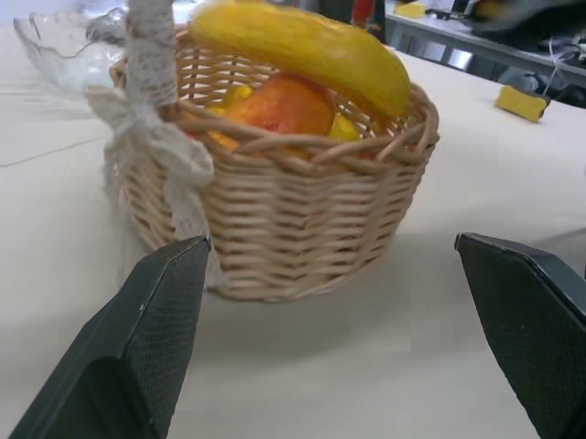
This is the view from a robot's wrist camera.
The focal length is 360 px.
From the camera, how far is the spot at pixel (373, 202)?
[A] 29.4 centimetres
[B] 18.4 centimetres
B
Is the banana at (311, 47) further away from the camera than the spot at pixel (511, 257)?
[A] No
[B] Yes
B
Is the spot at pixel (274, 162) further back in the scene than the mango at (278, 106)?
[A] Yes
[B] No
B
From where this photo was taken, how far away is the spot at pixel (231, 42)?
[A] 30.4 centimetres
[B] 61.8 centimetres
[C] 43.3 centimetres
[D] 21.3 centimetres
D
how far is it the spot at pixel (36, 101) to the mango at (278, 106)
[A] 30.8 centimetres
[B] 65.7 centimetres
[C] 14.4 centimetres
A
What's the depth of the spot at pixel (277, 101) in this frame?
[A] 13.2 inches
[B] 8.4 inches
B
